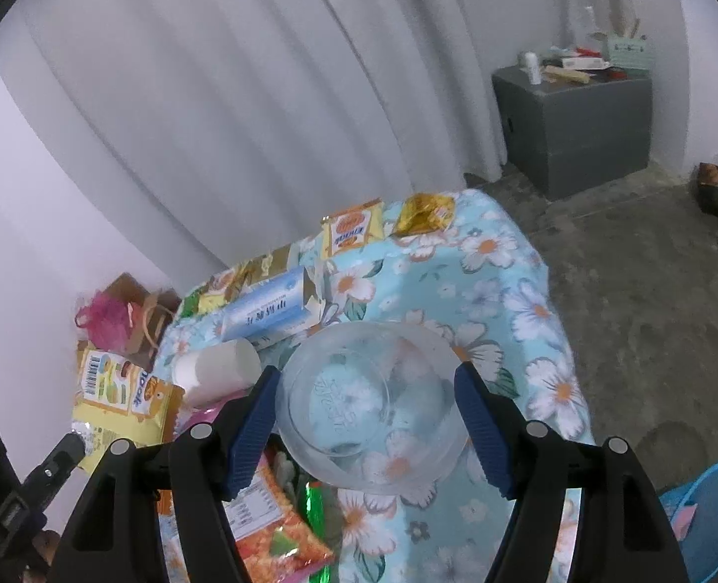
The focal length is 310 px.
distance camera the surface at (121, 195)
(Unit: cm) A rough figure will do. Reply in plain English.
The camera sees the surface at (121, 195) at a depth of 86 cm.

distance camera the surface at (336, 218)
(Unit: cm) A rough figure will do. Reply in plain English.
The camera sees the surface at (336, 218) at a depth of 42 cm.

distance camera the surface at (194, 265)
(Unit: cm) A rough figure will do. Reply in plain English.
The camera sees the surface at (194, 265) at a depth of 119 cm.

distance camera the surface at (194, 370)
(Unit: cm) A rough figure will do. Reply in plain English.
The camera sees the surface at (194, 370) at a depth of 27 cm.

